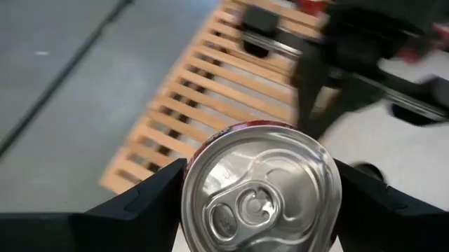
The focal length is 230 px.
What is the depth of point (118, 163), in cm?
30.8
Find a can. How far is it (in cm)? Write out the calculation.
Position in the image: (261, 203)
Endpoints: (183, 186), (340, 186)
Apparent size = 340 - 183 = 157 px
Actual size ≈ 5.5 cm
Depth = focal length × actual size / apparent size = 230 × 5.5 / 157 = 8.1 cm
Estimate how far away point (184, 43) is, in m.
1.63
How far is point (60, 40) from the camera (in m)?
1.67
